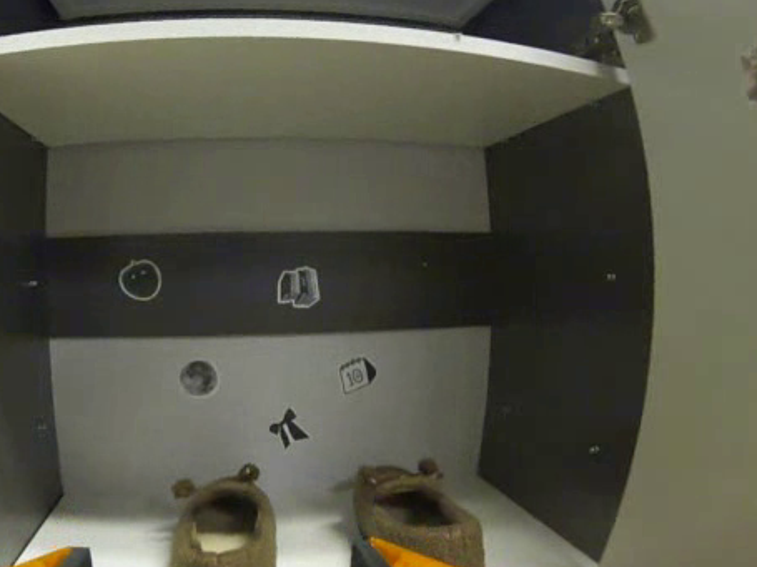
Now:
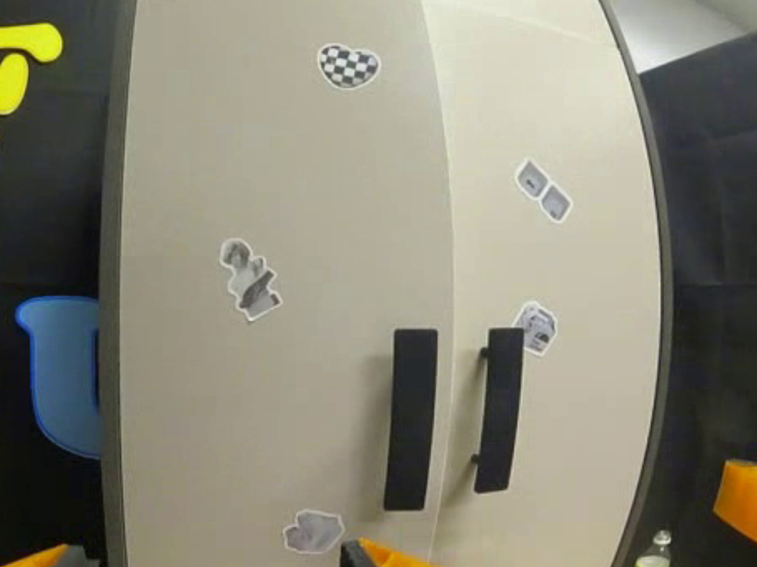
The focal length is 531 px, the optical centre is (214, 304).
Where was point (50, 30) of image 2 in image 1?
out of view
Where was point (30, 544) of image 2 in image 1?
out of view
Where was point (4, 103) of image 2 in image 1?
out of view
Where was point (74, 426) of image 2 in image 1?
out of view
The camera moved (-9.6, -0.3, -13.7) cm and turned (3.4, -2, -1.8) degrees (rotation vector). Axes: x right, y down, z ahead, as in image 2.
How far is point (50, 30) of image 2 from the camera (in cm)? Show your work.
In image 1: out of view, so can't triangulate
Depth ≈ 91.3 cm
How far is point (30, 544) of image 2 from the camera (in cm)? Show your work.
In image 1: out of view, so can't triangulate
Depth ≈ 89.7 cm
